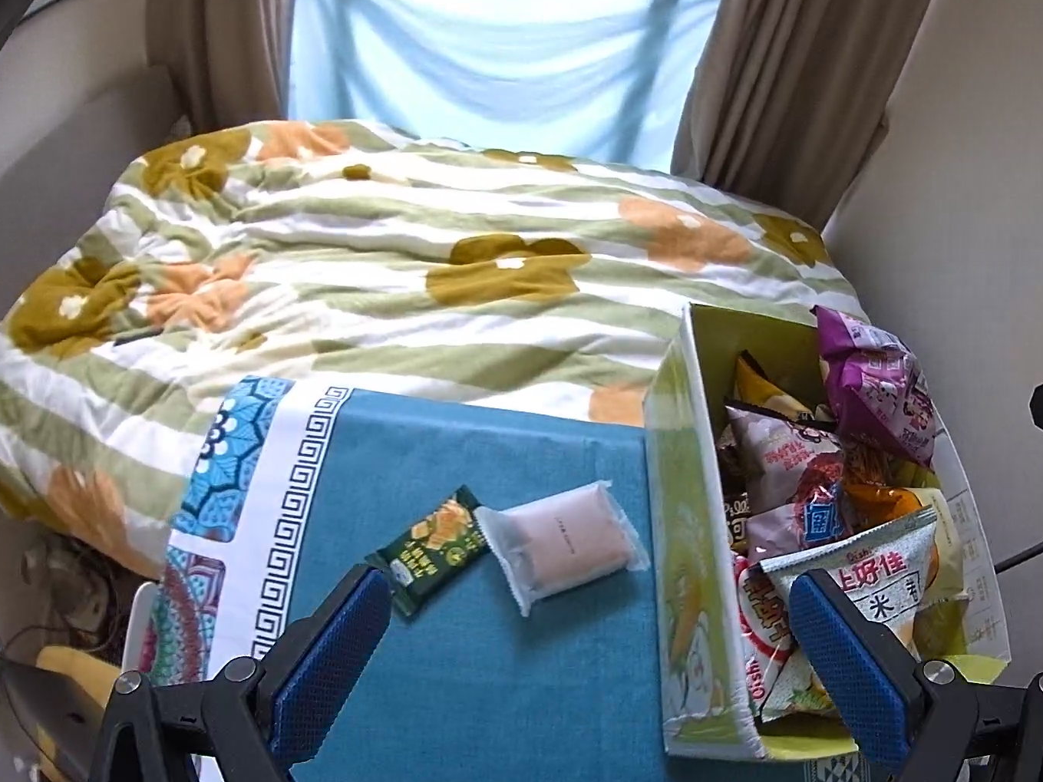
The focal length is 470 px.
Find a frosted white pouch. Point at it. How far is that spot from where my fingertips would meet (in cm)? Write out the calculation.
Where the fingertips would meet: pixel (591, 561), depth ≈ 13.1 cm
Frosted white pouch: pixel (569, 539), depth ≈ 32.5 cm
Ahead = object depth - fingertip depth = 32.5 - 13.1 = 19.4 cm
Right of the fingertips ≈ -1.6 cm
Down from the fingertips ≈ 3.6 cm
Straight-line distance = √(ahead² + right² + down²) = √(19.4² + (-1.6)² + 3.6²) = 19.8 cm
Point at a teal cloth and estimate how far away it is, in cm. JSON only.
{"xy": [492, 767], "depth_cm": 25.3}
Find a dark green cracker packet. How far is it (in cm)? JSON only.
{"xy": [420, 563], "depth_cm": 31.7}
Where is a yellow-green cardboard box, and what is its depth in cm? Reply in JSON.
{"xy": [705, 705], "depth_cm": 22.2}
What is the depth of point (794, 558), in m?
0.233
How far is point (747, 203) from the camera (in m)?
1.194
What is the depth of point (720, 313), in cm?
35.2
